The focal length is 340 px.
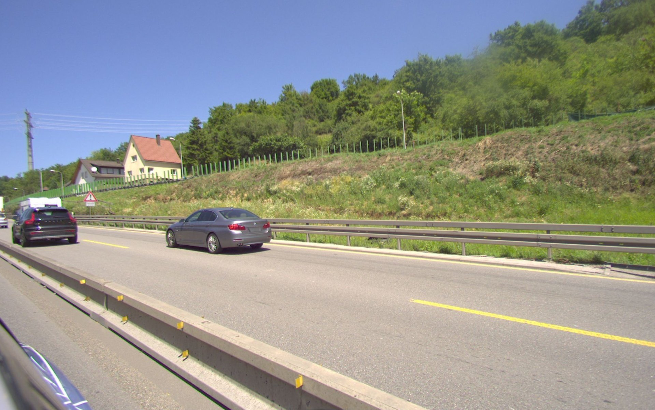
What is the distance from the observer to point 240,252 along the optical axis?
32.2 feet

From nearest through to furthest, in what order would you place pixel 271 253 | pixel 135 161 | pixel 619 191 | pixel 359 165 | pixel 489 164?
1. pixel 271 253
2. pixel 619 191
3. pixel 489 164
4. pixel 359 165
5. pixel 135 161

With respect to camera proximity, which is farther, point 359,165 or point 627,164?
point 359,165

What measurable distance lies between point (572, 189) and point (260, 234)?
15650mm

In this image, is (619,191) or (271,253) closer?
(271,253)

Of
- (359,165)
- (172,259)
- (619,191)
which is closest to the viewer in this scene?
(172,259)

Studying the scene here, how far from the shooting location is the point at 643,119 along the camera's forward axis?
1859 cm

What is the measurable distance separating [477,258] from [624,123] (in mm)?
17836

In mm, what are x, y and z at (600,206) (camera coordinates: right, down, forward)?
(12201, 125, 14912)

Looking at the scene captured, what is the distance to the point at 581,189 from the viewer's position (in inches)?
634

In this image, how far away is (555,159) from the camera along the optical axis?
1867 cm

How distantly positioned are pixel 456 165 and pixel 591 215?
352 inches

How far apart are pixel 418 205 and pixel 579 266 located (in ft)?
39.2

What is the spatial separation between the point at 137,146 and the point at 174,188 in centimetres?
3569

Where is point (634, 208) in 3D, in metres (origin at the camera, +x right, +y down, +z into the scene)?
(12.82, 0.18, 14.00)

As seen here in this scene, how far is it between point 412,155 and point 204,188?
20798 millimetres

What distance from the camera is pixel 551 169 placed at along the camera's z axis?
1796cm

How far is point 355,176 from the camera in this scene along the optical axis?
962 inches

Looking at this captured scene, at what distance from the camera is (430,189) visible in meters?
19.8

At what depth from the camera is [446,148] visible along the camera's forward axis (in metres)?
24.4

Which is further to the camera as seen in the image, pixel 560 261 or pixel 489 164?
pixel 489 164

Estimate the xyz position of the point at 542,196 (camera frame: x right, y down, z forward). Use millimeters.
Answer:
(10685, -344, 16485)

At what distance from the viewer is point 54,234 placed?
12717mm
